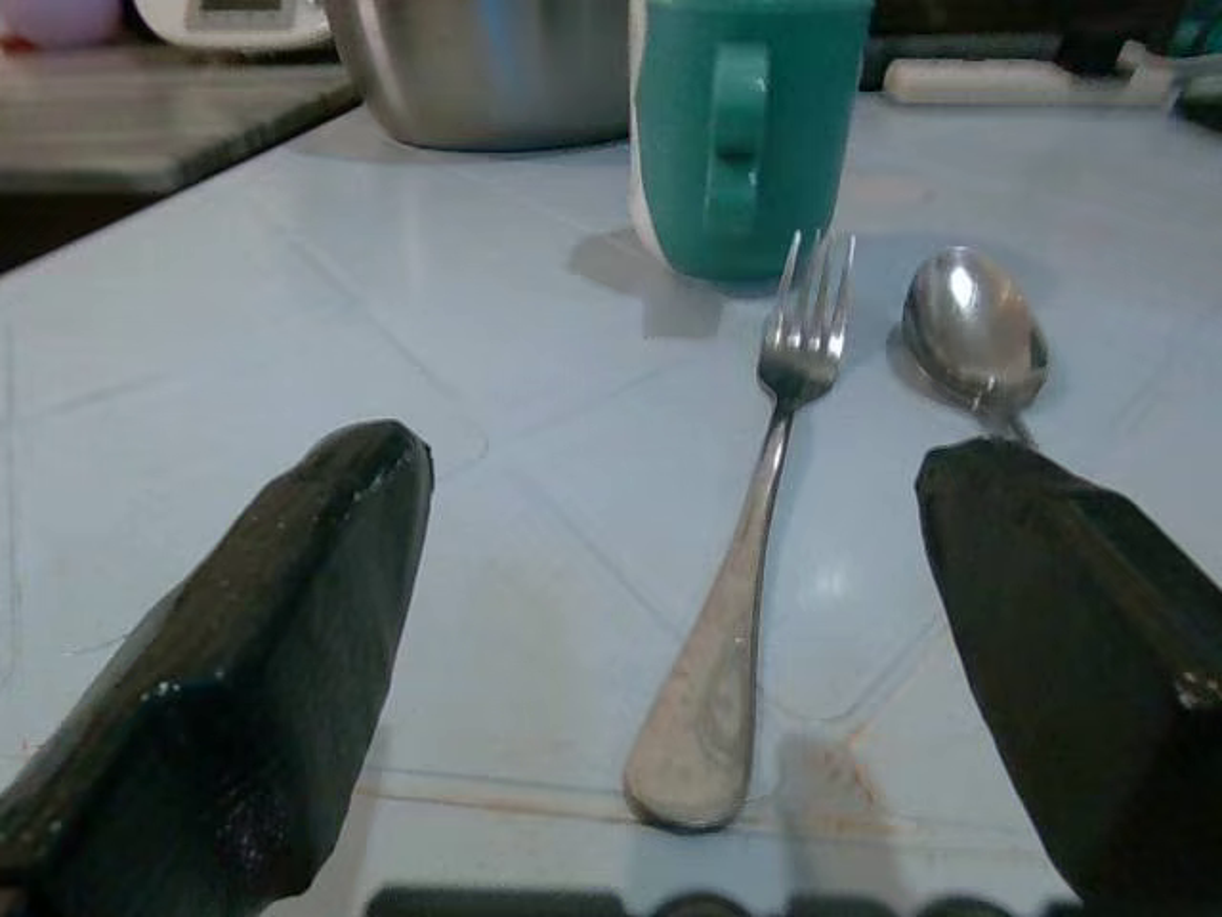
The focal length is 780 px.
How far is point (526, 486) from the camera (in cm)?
19.4
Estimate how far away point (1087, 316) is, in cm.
26.9
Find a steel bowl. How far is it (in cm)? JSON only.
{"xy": [422, 48], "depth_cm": 45.2}
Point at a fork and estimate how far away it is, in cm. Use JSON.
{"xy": [690, 763], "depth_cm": 12.9}
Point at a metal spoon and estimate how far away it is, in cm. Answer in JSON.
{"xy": [974, 339], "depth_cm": 22.6}
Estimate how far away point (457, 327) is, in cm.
27.1
